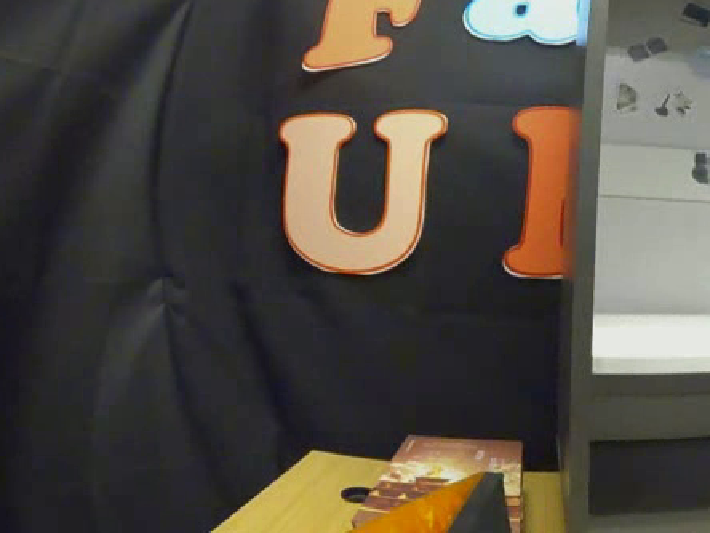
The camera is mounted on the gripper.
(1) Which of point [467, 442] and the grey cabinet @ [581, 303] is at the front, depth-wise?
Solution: The grey cabinet @ [581, 303].
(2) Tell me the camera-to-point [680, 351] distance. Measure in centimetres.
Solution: 34.5 centimetres.
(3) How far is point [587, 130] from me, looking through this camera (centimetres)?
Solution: 33.1 centimetres.
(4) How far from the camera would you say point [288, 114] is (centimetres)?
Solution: 95.6 centimetres.
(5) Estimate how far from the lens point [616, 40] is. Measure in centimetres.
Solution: 58.6 centimetres.
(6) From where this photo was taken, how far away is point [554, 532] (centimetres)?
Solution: 56.2 centimetres.
